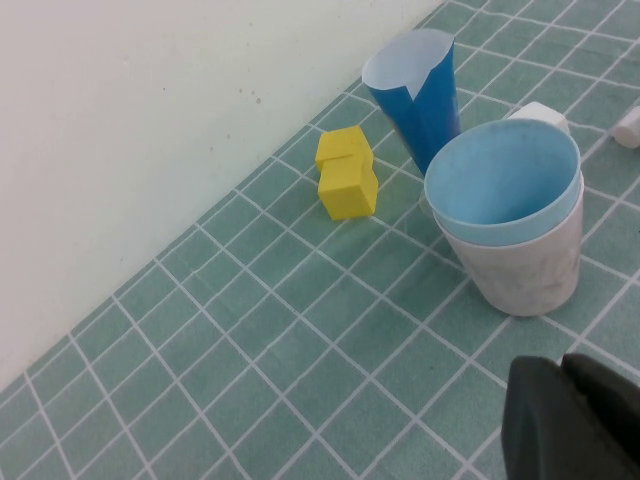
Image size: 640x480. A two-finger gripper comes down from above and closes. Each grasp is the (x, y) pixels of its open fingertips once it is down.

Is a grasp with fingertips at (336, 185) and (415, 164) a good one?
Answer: No

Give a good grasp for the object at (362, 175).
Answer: [[315, 189], [388, 172]]

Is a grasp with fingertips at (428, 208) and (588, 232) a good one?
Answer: Yes

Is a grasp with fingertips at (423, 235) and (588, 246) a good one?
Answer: Yes

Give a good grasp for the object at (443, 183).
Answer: [[428, 224], [594, 181]]

